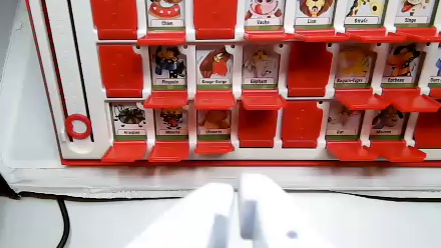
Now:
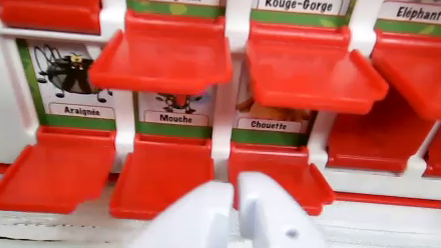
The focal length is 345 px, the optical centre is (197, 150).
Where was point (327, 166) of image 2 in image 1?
[240, 147]
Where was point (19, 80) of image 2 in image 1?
[108, 119]
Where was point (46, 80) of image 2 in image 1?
[117, 119]
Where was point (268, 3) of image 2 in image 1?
[203, 82]
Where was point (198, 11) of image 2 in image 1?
[177, 87]
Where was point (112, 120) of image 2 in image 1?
[145, 135]
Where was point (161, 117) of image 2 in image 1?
[166, 132]
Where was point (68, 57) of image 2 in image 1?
[127, 108]
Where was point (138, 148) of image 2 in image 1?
[157, 144]
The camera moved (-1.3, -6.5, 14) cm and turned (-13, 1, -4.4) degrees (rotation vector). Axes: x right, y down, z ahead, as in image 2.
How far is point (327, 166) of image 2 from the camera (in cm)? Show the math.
Same point in image 1: (240, 147)
Lens distortion: small
Without the rotation = (240, 147) rotated by (13, -1, 4.4) degrees = (238, 71)
Shift in y = 71 − 166 = -95 px
Pixels from centre = 71 − 150 = -79 px
Depth = (focal length × move down − pixels from centre × move ahead) / shift = (345 × (-6.5) − (-79) × 14) / (-95) = (-2242.5 − (-1106)) / (-95) = -1136.5 / (-95) = 12.0 cm
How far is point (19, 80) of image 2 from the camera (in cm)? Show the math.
Same point in image 1: (108, 119)
Lens distortion: small
Without the rotation = (108, 119) rotated by (13, -1, 4.4) degrees = (103, 29)
Shift in x = 103 − 19 = 84 px
Pixels from centre = 103 − 197 = -94 px
Depth = (focal length × move right − pixels from centre × move ahead) / shift = (345 × (-1.3) − (-94) × 14) / 84 = (-448.5 − (-1316)) / 84 = 867.5 / 84 = 10.3 cm
